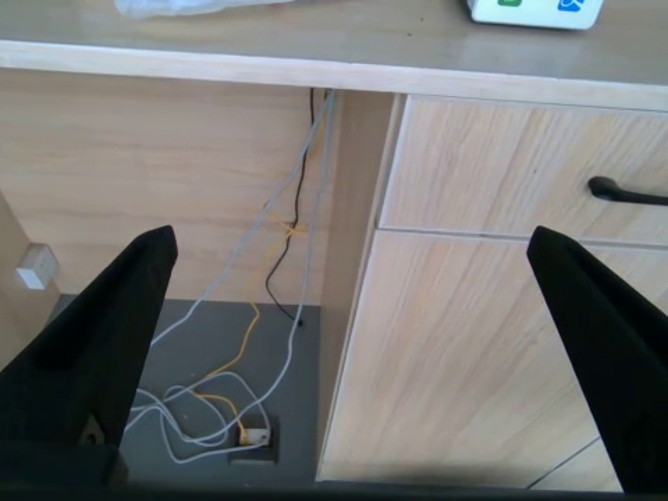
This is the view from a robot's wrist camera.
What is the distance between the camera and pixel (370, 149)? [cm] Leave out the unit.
47.8
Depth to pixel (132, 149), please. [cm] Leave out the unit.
101.4
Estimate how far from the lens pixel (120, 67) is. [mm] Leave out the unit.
335
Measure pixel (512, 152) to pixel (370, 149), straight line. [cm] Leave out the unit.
14.9
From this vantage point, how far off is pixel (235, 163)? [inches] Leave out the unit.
40.7
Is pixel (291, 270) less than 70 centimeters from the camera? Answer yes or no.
No.
